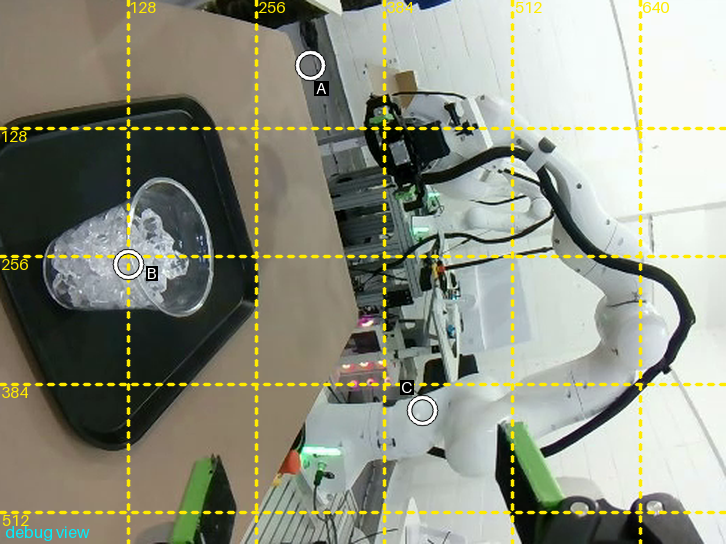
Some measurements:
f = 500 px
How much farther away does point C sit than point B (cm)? 63.7 centimeters
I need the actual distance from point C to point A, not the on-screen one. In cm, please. 349.1 centimeters
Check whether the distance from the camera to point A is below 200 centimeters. Nope
